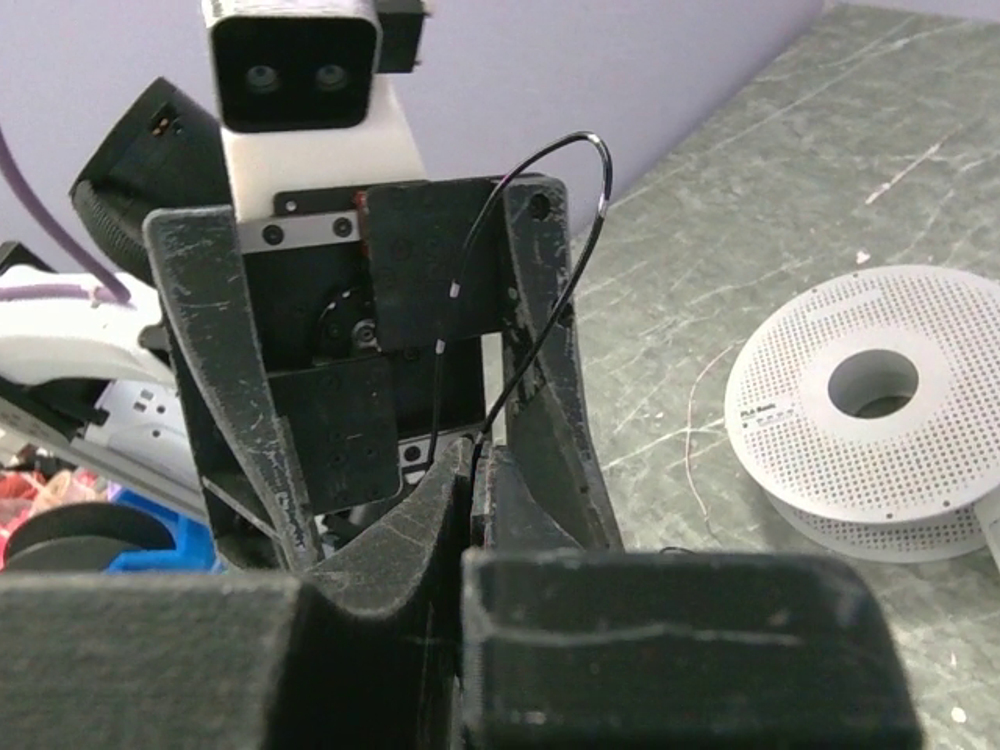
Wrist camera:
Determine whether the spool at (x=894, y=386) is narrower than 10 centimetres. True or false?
False
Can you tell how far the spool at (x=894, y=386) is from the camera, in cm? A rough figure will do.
47
